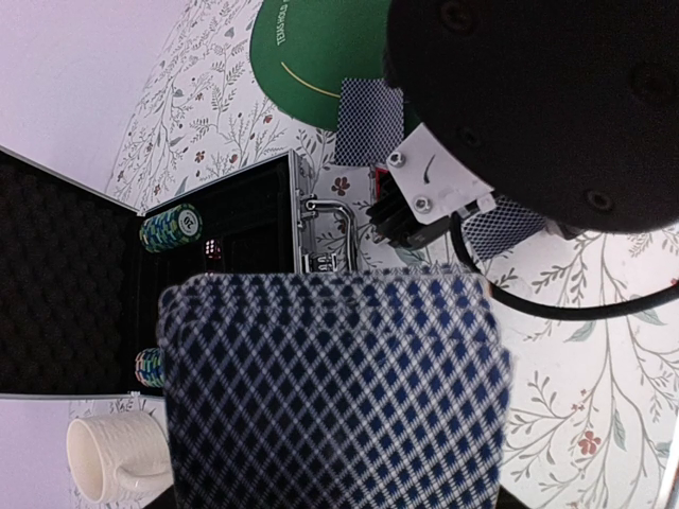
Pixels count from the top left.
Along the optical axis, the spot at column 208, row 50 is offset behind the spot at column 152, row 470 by 7.3 inches.
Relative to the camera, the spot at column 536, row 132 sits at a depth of 2.0 inches.
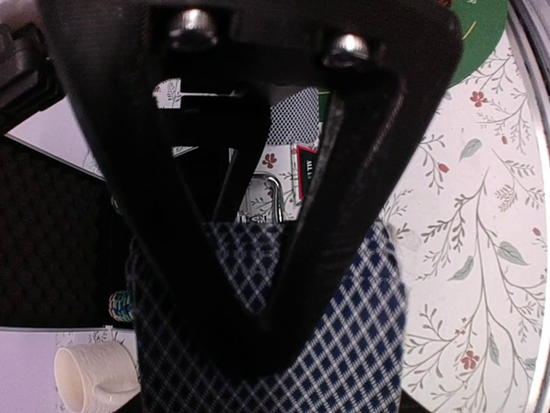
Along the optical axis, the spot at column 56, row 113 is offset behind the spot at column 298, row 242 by 15.3 inches.
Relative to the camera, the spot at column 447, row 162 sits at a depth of 9.0 inches.
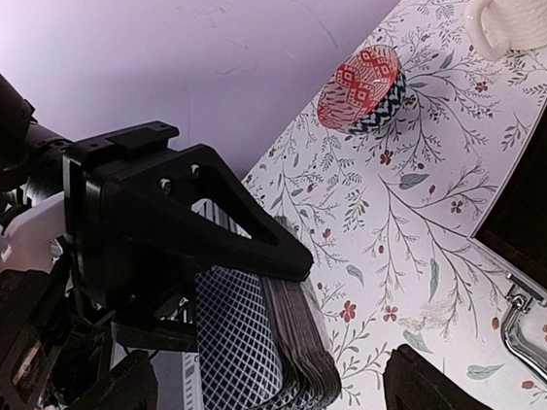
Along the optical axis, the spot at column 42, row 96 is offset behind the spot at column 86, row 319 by 13.4 inches.
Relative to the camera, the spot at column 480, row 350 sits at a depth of 7.1 inches.
